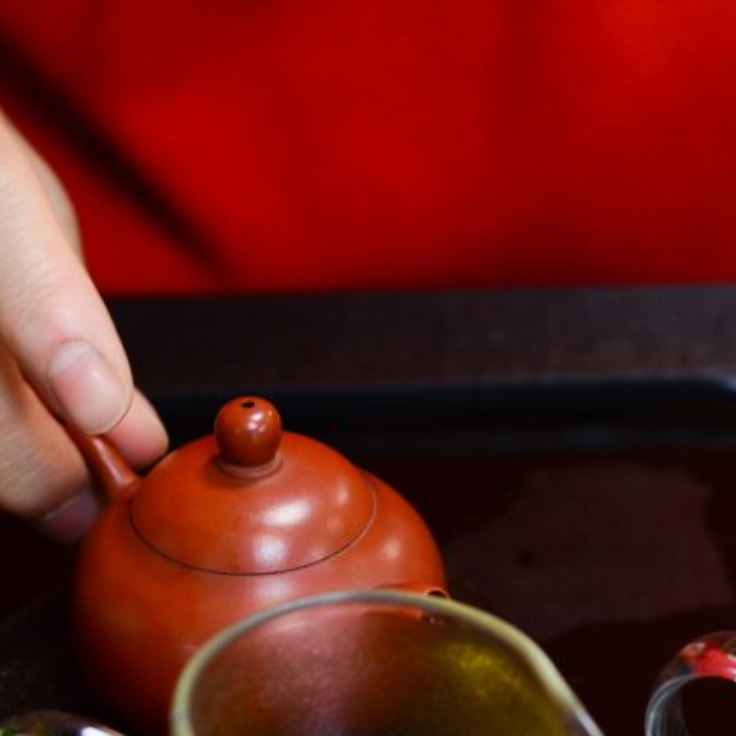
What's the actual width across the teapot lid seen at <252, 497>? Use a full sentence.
For the teapot lid seen at <252, 497>, the width is 50 millimeters.
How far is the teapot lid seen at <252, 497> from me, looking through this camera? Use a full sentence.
Seen from the camera, the teapot lid seen at <252, 497> lies at a depth of 633 millimeters.
